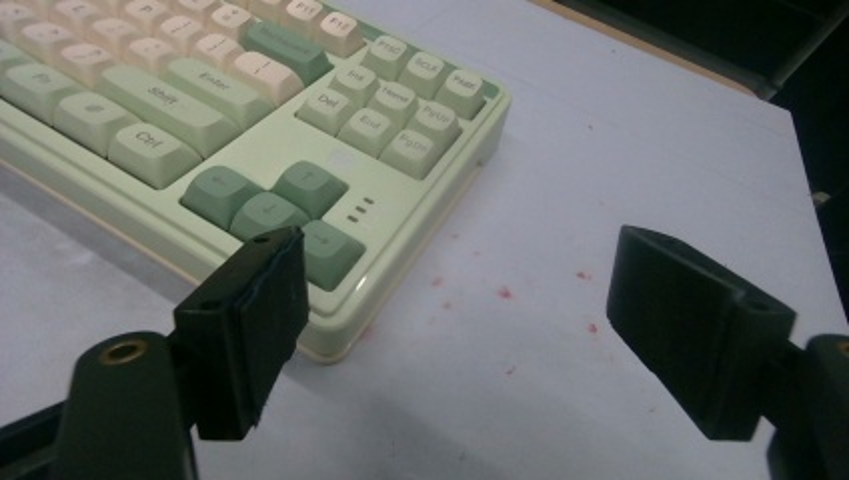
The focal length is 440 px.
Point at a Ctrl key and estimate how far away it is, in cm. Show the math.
Pixel: (151, 155)
Edges: (118, 133), (181, 175)
Apparent size = √((181 - 118)² + (175 - 133)²) = 76 px
True size ≈ 2.3 cm
Distance from the camera = focal length · true size / apparent size = 440 · 2.3 / 76 = 13.3 cm
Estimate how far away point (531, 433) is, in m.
0.138
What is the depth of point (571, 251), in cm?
19.6
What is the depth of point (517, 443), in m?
0.135
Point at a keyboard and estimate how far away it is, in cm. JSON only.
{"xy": [219, 121], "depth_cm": 15.1}
